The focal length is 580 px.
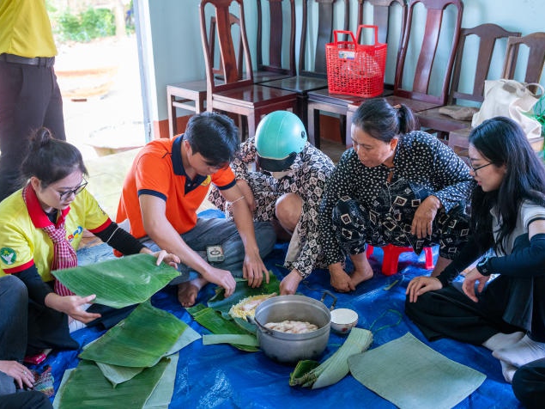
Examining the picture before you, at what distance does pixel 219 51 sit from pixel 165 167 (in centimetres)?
253

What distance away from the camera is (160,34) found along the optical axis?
4.14 meters

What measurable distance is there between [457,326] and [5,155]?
7.04 ft

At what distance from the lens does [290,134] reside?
86.6 inches

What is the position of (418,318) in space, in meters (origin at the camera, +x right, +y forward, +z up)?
(0.52, 2.06, -0.40)

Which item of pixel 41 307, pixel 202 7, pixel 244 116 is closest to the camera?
pixel 41 307

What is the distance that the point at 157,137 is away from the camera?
14.4 ft

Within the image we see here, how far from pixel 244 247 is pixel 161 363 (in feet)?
2.19

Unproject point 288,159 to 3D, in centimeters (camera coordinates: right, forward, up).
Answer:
(6, 224, 17)

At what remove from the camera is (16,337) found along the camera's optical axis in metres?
1.75

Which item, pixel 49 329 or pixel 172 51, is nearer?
pixel 49 329

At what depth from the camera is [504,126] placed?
69.7 inches

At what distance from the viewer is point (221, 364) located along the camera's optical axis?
1.88 m

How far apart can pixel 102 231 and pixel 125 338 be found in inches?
15.4

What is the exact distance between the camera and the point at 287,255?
239 cm

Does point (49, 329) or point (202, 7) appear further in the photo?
point (202, 7)

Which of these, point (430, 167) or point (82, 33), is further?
point (82, 33)

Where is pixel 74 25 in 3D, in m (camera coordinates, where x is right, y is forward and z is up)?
(-1.84, 5.40, 1.66)

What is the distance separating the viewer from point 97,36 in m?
5.72

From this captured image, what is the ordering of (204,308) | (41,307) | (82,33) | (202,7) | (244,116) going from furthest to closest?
1. (82,33)
2. (244,116)
3. (202,7)
4. (204,308)
5. (41,307)

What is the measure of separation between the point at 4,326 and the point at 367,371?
1102mm

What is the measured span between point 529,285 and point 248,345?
2.95ft

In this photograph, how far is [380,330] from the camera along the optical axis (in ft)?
6.75
